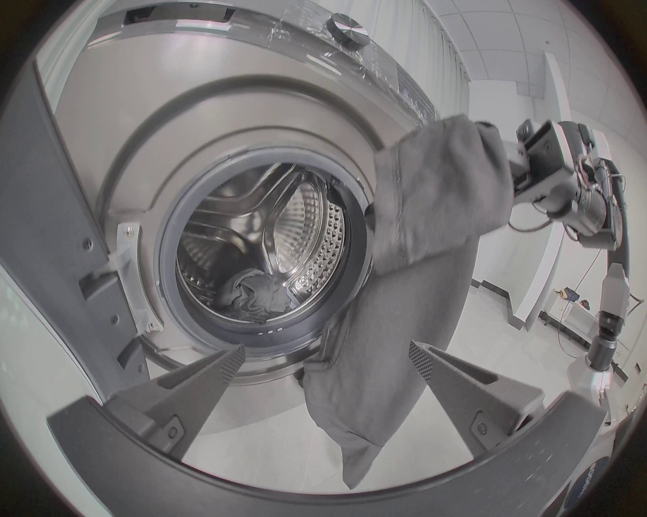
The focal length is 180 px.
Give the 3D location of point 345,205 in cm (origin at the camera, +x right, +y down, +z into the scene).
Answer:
(3.8, -9.1, 29.6)

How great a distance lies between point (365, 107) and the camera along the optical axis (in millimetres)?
186

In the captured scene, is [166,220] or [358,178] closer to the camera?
[166,220]

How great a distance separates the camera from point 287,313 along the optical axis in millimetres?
372

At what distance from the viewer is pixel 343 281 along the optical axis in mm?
365

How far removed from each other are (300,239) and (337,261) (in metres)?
0.21

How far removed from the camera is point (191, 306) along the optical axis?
210mm

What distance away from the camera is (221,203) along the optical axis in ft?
1.29

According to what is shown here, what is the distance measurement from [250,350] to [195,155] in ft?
0.92

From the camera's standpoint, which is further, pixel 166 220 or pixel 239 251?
pixel 239 251

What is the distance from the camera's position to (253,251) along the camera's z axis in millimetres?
489

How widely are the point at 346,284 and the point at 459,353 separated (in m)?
0.94

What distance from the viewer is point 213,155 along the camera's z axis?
0.445 feet

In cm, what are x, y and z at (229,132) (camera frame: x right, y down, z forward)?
(-9.1, -12.2, 13.5)

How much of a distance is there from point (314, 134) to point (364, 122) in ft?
0.26

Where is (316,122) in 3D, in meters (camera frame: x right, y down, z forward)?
(-0.009, -0.160, 0.176)

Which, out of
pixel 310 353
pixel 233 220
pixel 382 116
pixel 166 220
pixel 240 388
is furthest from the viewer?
pixel 233 220

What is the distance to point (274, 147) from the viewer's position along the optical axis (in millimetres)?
160

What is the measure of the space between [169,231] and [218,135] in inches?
4.08

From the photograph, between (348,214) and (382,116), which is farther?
(348,214)

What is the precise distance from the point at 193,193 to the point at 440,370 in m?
0.22

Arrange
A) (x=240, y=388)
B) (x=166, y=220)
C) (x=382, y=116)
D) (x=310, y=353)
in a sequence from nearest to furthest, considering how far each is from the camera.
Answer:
(x=166, y=220), (x=382, y=116), (x=240, y=388), (x=310, y=353)

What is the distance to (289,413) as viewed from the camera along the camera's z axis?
1.329 feet
